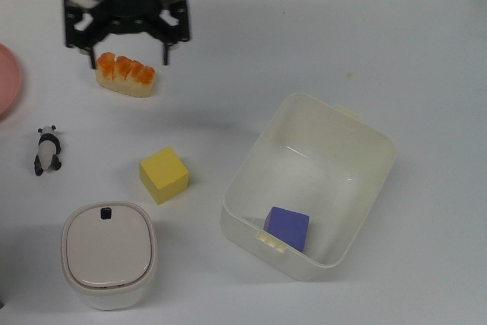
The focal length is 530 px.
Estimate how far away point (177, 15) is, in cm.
60.1
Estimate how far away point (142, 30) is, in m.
0.611
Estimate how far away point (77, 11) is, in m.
0.595
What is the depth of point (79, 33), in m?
0.635
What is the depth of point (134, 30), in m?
0.619
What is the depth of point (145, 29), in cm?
61.0
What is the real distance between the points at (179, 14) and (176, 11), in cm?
0.5
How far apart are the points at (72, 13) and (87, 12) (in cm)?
1.8
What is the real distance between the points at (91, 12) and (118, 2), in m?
0.056
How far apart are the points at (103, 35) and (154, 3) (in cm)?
7.3
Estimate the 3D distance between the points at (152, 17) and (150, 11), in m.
0.009
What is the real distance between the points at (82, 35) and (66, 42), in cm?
2.3
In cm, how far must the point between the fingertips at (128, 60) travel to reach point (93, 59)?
4.7
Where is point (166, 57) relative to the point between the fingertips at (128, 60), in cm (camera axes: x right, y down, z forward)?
5.0, 0.0, -1.5
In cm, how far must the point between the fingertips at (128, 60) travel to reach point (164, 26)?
6.9
